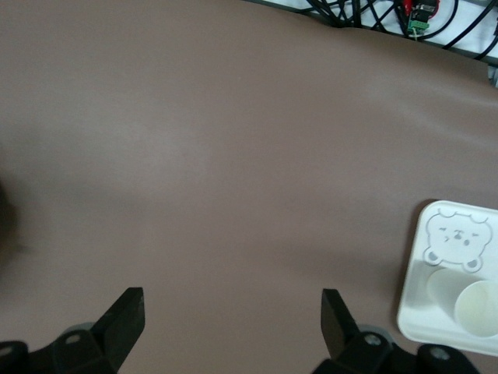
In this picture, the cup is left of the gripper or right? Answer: right
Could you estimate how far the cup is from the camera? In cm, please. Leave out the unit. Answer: 38
